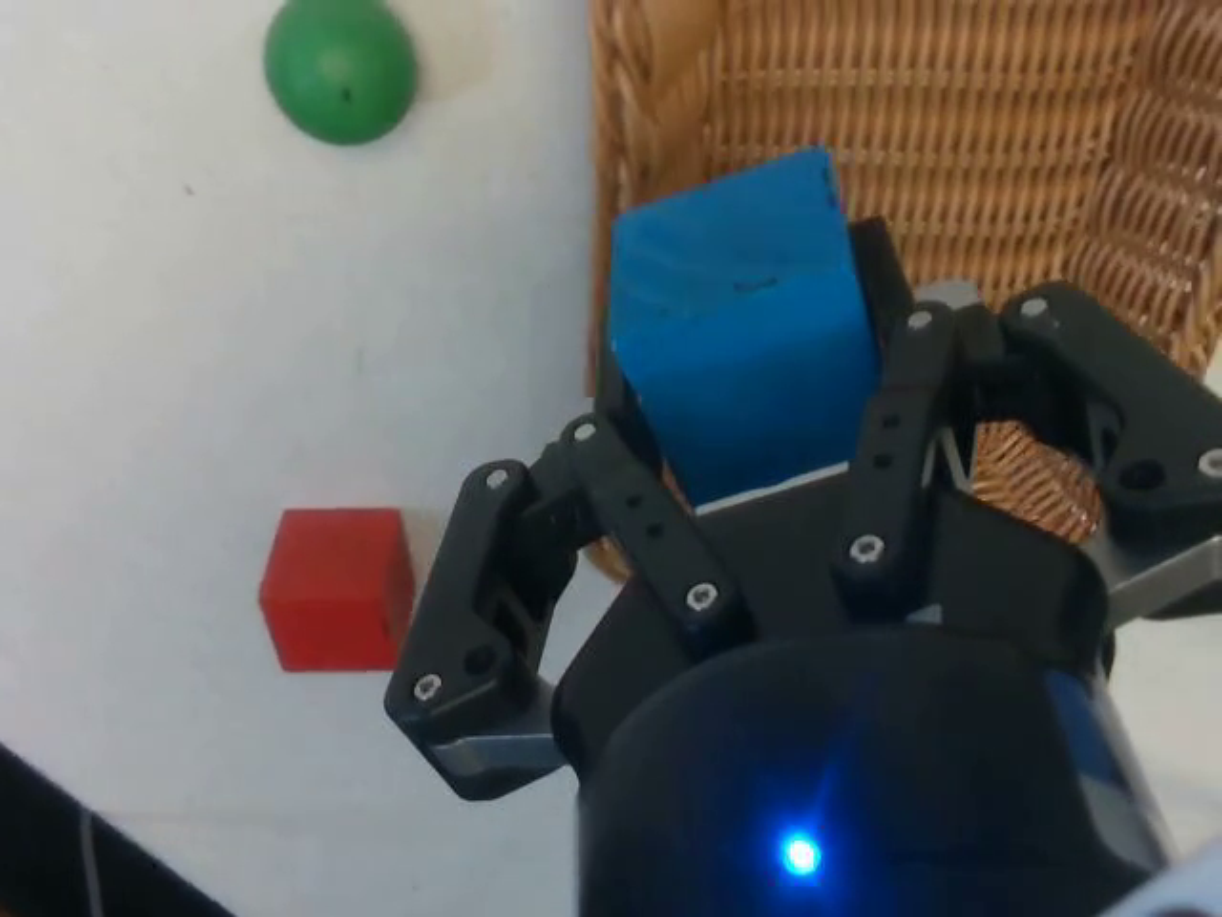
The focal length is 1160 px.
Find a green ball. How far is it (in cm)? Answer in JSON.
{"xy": [337, 56], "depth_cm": 32.5}
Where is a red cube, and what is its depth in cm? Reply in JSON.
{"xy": [337, 593], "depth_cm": 45.8}
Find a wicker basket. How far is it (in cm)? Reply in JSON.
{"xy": [1033, 142], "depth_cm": 36.5}
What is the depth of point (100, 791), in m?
0.637
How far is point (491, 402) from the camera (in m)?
0.454
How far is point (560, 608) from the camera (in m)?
0.533
